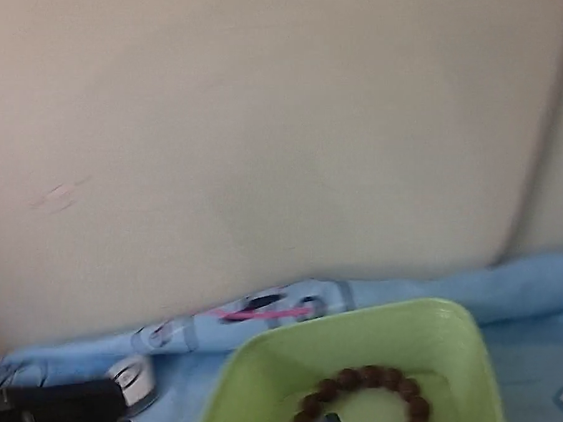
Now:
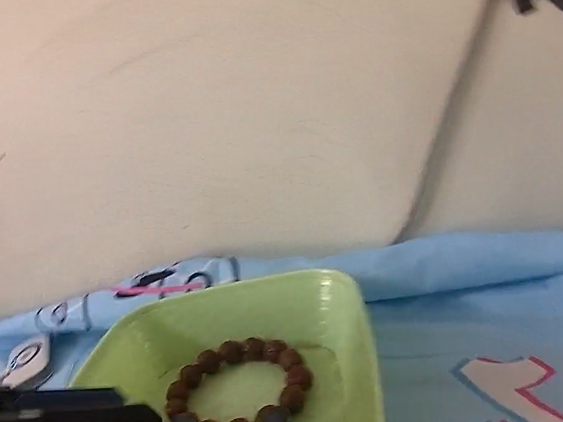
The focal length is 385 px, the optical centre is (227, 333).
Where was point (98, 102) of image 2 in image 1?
[185, 124]
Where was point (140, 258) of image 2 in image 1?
[237, 279]
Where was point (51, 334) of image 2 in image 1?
[151, 356]
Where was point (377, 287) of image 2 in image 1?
[485, 313]
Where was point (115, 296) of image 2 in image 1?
[222, 320]
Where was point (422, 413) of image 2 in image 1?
out of view
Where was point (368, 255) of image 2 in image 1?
[474, 279]
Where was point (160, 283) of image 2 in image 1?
[269, 308]
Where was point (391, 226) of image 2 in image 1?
[492, 245]
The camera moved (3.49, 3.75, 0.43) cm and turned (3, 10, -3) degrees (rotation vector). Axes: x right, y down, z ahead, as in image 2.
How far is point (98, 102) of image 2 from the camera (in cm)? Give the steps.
Match in image 1: (185, 124)
Lens distortion: too large to triangulate
Depth by eye ≈ 26.0 cm
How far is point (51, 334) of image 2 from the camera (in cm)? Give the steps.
Match in image 1: (151, 356)
Lens distortion: too large to triangulate
Depth by eye ≈ 38.7 cm
